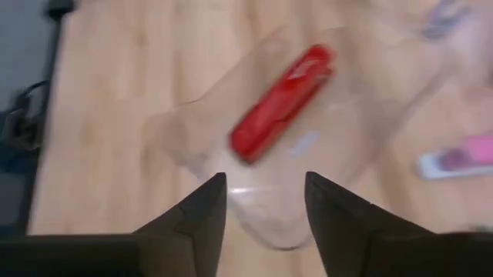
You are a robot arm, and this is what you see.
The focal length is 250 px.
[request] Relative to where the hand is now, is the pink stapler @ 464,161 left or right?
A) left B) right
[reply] B
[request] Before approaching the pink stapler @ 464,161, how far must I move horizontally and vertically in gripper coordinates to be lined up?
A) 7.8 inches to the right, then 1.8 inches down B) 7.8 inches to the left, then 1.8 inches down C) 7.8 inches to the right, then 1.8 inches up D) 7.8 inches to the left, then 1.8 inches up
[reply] A
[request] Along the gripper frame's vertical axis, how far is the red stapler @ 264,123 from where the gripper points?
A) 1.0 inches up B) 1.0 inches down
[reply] B
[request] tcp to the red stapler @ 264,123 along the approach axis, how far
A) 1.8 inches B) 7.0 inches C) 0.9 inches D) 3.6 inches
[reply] B
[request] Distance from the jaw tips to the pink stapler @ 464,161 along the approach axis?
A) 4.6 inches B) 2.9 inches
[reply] A
